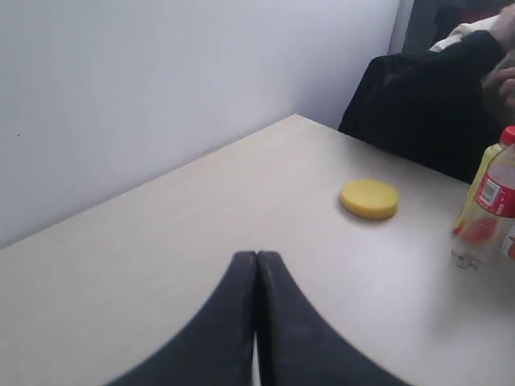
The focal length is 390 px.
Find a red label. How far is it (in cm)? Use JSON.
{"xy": [492, 211], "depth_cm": 52.1}
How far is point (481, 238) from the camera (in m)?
0.549
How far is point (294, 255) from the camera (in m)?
0.607
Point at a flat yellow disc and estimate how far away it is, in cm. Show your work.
Pixel: (369, 199)
Edge pixels: (339, 199), (398, 199)
Span in pixels = 398 - 339 = 59 px
True span ~ 10.2 cm
Distance = focal length * true span / span in pixels = 390 * 10.2 / 59 = 67.4 cm
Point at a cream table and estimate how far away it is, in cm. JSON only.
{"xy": [201, 217], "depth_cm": 67.2}
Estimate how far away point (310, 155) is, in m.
0.873
